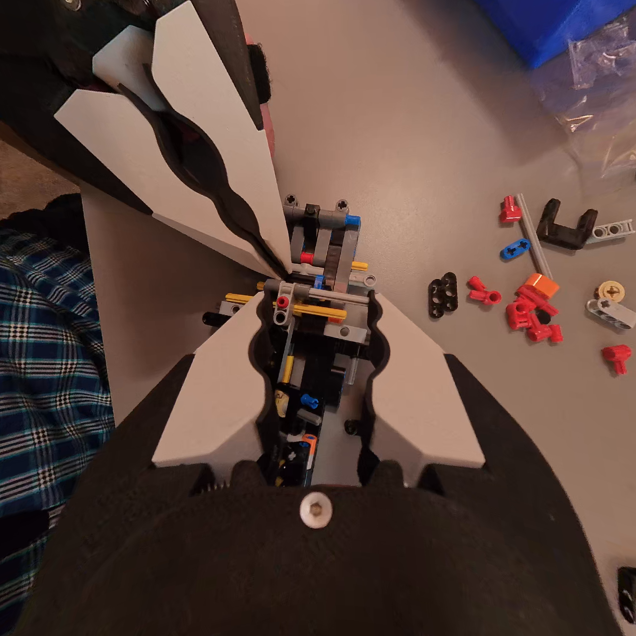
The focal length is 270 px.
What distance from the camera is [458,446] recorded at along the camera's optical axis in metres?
0.064

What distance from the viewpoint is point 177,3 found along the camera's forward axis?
0.305ft

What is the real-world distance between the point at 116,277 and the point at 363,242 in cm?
17.0

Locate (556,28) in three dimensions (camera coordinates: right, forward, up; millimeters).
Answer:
(117, 136, 142)

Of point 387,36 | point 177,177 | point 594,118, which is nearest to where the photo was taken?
point 177,177

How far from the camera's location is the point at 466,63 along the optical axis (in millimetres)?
179

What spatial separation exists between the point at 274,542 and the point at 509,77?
0.263 metres

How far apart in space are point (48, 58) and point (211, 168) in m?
0.101

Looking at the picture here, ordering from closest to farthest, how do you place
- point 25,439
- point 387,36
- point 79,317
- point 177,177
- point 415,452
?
point 415,452
point 177,177
point 25,439
point 387,36
point 79,317

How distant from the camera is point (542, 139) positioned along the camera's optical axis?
0.169m

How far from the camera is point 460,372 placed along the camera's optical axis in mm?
85

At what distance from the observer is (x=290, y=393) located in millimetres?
152

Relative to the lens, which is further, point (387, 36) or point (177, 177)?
point (387, 36)

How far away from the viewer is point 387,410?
0.072 meters

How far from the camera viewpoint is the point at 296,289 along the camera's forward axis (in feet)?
0.469

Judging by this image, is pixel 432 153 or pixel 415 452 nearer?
pixel 415 452

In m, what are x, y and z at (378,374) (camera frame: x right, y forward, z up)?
(0.020, 0.089, -0.018)

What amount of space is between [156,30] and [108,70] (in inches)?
1.00

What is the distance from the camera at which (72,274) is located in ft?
0.912

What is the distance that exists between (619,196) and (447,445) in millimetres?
203

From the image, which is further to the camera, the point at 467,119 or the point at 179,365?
the point at 467,119

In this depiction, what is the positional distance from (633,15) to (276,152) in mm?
232

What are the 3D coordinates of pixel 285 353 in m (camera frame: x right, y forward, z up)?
(-0.017, 0.150, -0.020)
